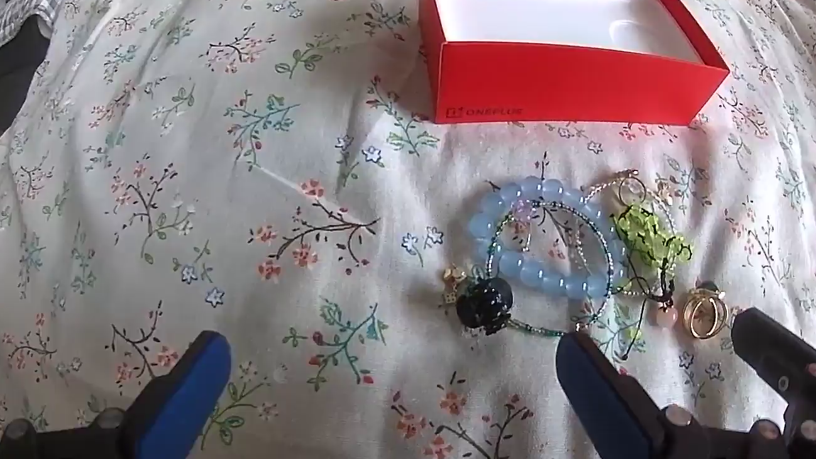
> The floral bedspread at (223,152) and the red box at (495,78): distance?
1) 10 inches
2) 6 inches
2
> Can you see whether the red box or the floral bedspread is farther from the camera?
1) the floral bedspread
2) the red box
1
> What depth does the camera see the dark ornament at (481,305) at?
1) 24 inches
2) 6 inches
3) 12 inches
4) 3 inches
2
